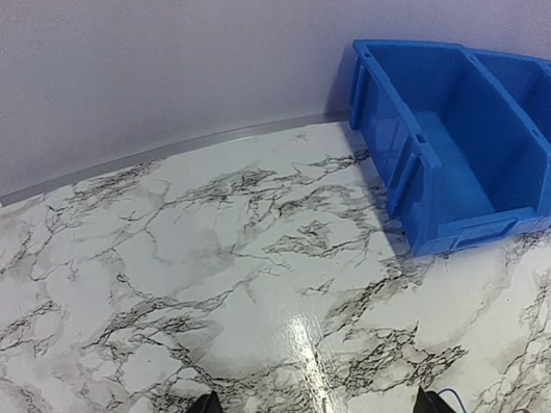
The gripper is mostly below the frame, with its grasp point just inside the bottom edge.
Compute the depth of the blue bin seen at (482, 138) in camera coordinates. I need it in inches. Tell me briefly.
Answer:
Around 15.0 inches.
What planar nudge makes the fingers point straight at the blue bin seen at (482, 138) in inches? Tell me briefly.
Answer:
Jog 7.9 inches right and 1.1 inches up.
